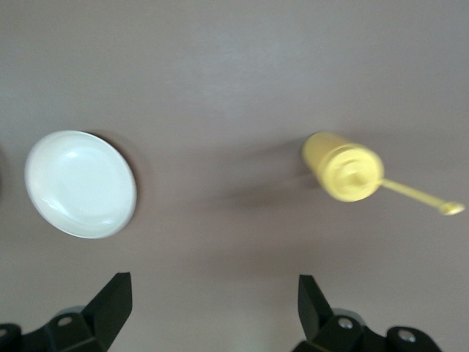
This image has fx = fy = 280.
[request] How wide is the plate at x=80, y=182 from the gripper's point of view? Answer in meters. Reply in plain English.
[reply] The span of the plate at x=80, y=182 from edge to edge is 0.203 m.
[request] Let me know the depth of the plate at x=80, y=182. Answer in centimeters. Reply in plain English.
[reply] The estimated depth of the plate at x=80, y=182 from the camera is 52.0 cm.
